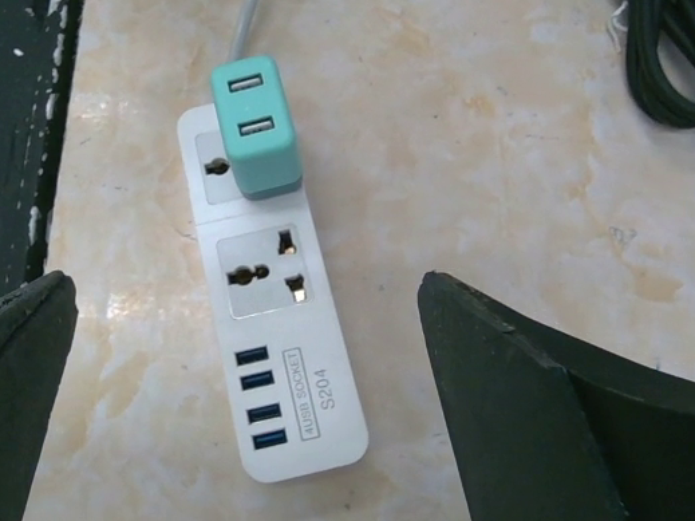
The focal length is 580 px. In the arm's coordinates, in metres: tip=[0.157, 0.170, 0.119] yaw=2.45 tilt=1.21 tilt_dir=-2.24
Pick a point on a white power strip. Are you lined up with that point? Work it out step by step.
White power strip: at (291, 386)
Going straight down, the gripper lands at: (261, 332)
Gap right in the image ≈ 0.012 m
Gap up in the image ≈ -0.020 m
Image right, in the arm's axes = (cos(yaw), sin(yaw)) = (cos(2.45), sin(2.45)) = (-0.770, 0.638)
Image up, in the arm's axes = (-sin(yaw), cos(yaw)) = (-0.638, -0.770)
Move = gap right × image right + gap up × image up = 0.012 × (-0.770, 0.638) + (-0.020) × (-0.638, -0.770) = (0.004, 0.023) m
Target = tip + move = (0.157, 0.170) + (0.004, 0.023) = (0.161, 0.193) m
Distance to move = √(0.004² + 0.023²) = 0.023 m
Lined up (within 0.02 m)? 0.023 ≥ 0.02, so no
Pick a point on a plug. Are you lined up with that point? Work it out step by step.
Plug: at (251, 105)
Going straight down, the gripper lands at: (261, 332)
Gap right in the image ≈ -0.002 m
Gap up in the image ≈ 0.073 m
Image right, in the arm's axes = (cos(yaw), sin(yaw)) = (cos(2.45), sin(2.45)) = (-0.770, 0.638)
Image up, in the arm's axes = (-sin(yaw), cos(yaw)) = (-0.638, -0.770)
Move = gap right × image right + gap up × image up = -0.002 × (-0.770, 0.638) + 0.073 × (-0.638, -0.770) = (-0.045, -0.057) m
Target = tip + move = (0.157, 0.170) + (-0.045, -0.057) = (0.112, 0.113) m
Distance to move = √((-0.045)² + (-0.057)²) = 0.073 m
Lined up (within 0.02 m)? 0.073 ≥ 0.02, so no
